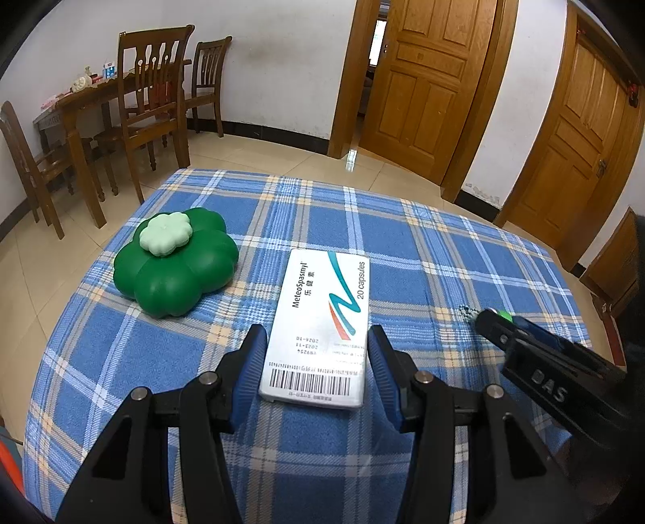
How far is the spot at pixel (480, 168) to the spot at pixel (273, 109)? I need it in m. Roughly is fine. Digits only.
1.55
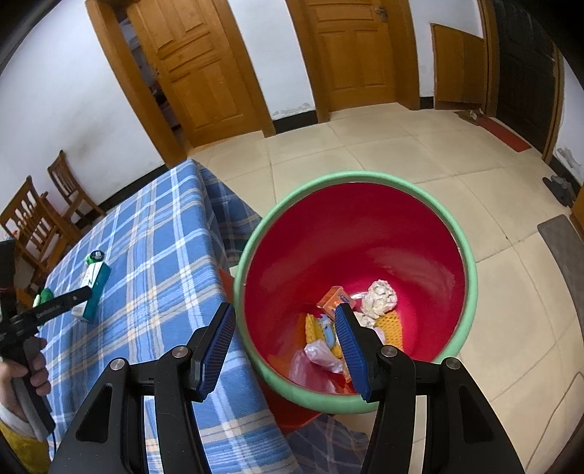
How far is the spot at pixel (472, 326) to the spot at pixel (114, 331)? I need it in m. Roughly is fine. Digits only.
0.88
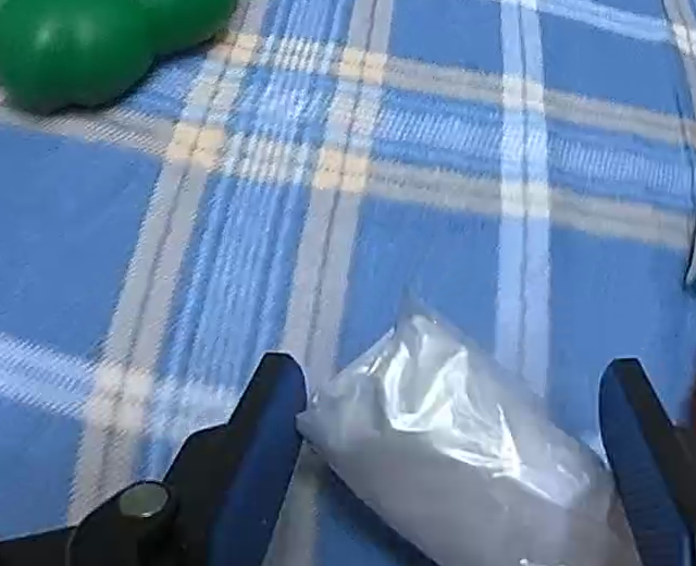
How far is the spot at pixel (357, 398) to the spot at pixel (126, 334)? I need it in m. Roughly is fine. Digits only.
0.06
